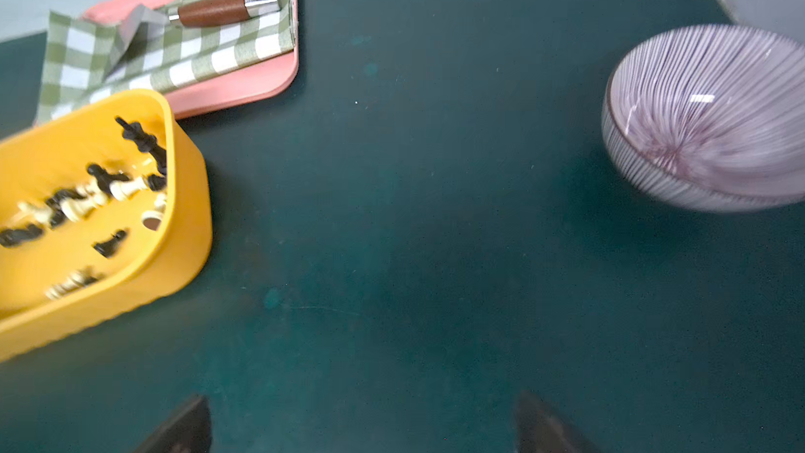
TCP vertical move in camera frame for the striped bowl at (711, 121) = Up
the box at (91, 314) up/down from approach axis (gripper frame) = Down 3.1 inches
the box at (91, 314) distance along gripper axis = 5.1 inches
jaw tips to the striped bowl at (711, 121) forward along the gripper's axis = 6.4 inches
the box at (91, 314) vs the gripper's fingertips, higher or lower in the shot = Higher
